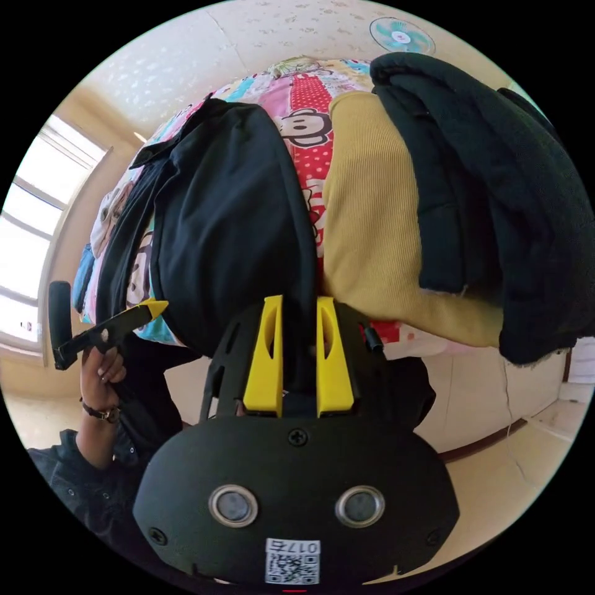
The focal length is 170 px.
- Point 351,161: how much farther than point 339,357?
- 2.6cm
- Point 238,272: how much farther than point 376,201?
- 8.5cm
- Point 182,265: how much farther than point 411,210?
- 11.7cm
